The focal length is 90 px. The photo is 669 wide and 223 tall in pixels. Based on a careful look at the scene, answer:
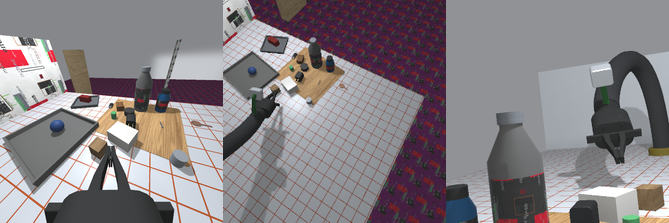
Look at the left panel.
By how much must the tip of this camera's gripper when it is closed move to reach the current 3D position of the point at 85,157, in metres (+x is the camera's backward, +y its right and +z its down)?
(-0.065, -0.066, 0.050)

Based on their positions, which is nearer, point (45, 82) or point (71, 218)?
point (71, 218)

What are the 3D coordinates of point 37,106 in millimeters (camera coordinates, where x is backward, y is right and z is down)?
(-480, -415, -26)

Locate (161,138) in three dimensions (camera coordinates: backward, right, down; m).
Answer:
(-0.253, 0.148, 0.081)

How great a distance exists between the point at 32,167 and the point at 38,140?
9.5 cm

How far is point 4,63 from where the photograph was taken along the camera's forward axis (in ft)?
1.16

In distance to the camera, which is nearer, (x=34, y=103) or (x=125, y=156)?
(x=125, y=156)

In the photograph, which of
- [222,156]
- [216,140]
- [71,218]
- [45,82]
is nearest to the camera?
[71,218]

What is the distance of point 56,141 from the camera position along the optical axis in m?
0.27

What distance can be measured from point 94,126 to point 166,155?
0.22 metres

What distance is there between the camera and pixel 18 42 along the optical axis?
0.38m

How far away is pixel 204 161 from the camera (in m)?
0.20

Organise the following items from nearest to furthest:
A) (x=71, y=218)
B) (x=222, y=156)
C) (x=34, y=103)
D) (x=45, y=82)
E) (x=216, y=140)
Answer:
1. (x=71, y=218)
2. (x=222, y=156)
3. (x=216, y=140)
4. (x=34, y=103)
5. (x=45, y=82)

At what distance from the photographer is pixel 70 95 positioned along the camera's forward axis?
0.59 meters

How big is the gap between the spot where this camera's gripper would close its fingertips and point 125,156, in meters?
0.09

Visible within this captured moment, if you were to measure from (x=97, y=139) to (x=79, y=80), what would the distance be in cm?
179.3

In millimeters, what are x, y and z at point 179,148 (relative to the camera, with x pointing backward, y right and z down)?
(-225, 177, 98)

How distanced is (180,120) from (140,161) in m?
0.23

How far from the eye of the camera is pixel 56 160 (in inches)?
7.94

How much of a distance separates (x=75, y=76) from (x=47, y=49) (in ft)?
4.07

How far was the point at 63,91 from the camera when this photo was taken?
0.63m

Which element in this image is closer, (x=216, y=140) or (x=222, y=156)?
(x=222, y=156)

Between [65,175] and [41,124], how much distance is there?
0.819ft

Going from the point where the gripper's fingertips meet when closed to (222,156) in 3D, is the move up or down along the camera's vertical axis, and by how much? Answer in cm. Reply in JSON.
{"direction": "down", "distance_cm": 3.6}

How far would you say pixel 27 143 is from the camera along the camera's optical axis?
0.27 m

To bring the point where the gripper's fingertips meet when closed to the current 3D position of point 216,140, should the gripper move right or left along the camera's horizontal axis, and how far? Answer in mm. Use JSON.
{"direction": "right", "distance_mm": 294}

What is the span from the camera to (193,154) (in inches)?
8.35
